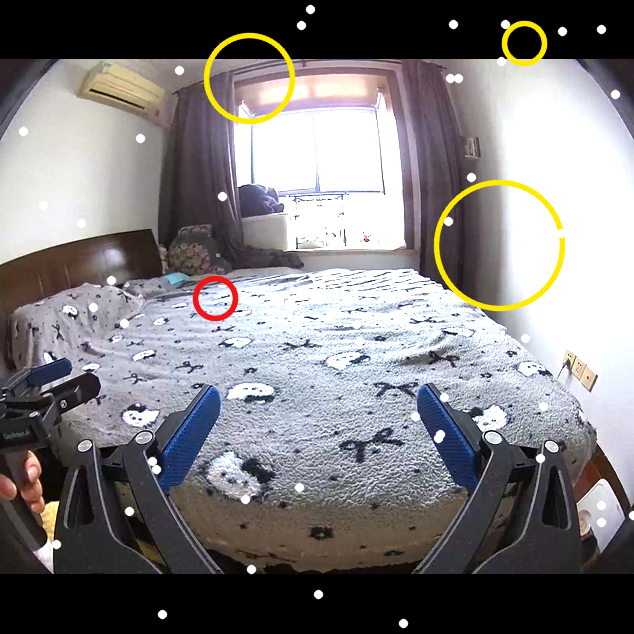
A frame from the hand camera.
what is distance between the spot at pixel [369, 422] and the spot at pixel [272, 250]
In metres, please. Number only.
1.73
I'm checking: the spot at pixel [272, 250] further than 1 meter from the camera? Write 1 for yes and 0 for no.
1
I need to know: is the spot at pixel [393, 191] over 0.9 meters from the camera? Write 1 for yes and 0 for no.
1
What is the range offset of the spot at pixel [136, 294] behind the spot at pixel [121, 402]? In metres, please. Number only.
0.70
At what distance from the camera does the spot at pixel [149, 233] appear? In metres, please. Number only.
1.57
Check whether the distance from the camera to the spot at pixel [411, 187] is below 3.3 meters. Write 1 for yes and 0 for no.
1
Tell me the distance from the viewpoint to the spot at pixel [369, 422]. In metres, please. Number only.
0.34
